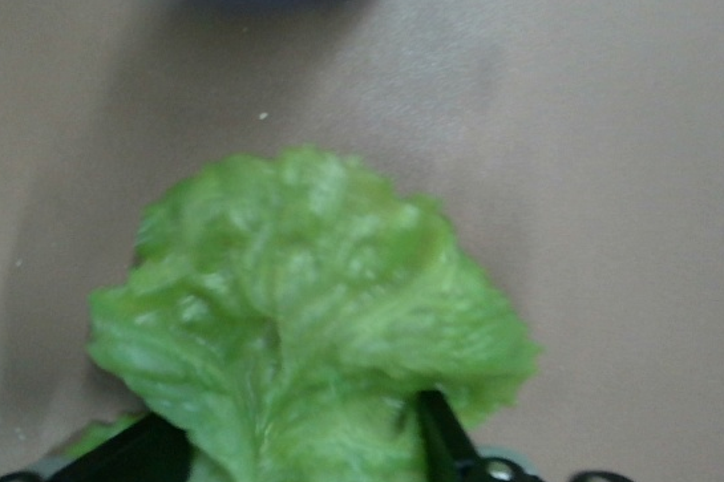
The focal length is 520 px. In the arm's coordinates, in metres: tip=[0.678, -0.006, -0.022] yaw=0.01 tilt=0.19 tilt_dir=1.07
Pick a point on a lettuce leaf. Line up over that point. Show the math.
Lettuce leaf: pixel (299, 296)
Going straight down, the gripper lands at: (305, 409)
Error right in the picture ≈ -0.003 m
Error up in the picture ≈ 0.040 m
Picture right, in the arm's axes = (cos(yaw), sin(yaw)) = (cos(0.01), sin(0.01)) = (1.000, 0.010)
Picture up, in the arm's axes = (-sin(yaw), cos(yaw)) = (-0.010, 1.000)
Move = error right × picture right + error up × picture up = -0.003 × (1.000, 0.010) + 0.040 × (-0.010, 1.000) = (-0.003, 0.040) m
Goal = tip + move = (0.678, -0.006) + (-0.003, 0.040) = (0.675, 0.034) m
Length of the move = √((-0.003)² + 0.040²) = 0.040 m
Lined up to begin with (within 0.02 m)? 0.040 ≥ 0.02, so no
